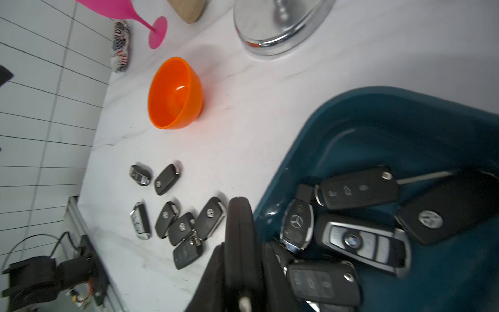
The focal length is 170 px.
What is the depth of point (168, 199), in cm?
34.8
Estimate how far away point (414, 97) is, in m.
0.117
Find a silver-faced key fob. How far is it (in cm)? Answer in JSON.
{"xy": [137, 215], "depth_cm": 37.5}
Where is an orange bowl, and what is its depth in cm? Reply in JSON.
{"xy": [175, 91], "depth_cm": 32.9}
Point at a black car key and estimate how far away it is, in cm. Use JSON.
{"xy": [375, 244], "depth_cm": 15.7}
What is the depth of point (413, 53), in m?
0.171
